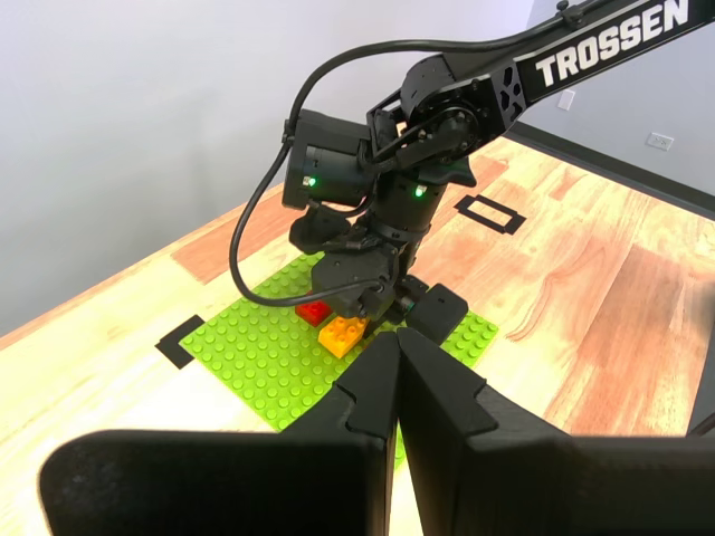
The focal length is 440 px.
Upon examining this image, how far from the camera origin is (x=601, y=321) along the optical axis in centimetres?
52.7

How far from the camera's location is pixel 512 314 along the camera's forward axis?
20.68 inches

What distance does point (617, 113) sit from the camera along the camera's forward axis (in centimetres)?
239.2

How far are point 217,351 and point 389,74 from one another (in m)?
1.456

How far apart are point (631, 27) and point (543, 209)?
0.431m

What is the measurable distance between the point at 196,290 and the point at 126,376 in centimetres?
12.5

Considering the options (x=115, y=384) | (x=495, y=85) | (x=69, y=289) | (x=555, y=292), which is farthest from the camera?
(x=69, y=289)

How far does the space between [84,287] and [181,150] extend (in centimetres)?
42.2

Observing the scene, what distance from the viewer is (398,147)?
327 millimetres

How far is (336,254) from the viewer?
0.381 m

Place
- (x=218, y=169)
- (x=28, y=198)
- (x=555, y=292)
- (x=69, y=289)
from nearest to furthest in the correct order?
1. (x=555, y=292)
2. (x=28, y=198)
3. (x=69, y=289)
4. (x=218, y=169)

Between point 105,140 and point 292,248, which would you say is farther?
point 105,140

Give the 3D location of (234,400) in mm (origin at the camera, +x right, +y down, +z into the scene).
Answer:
(-116, 128, 422)

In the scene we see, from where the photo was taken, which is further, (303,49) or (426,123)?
(303,49)

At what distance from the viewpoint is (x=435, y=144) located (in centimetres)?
31.2

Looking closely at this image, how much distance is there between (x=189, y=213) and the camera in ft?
4.063

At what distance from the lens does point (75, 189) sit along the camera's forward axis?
0.953 metres

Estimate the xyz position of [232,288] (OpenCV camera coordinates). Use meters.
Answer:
(-0.145, 0.026, 0.526)

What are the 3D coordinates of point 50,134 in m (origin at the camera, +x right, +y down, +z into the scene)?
(-0.602, -0.263, 0.863)

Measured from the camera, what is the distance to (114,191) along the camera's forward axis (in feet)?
3.376

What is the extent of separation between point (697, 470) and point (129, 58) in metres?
1.101

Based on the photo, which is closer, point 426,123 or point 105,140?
point 426,123

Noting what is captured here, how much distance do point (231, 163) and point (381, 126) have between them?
102.3 centimetres
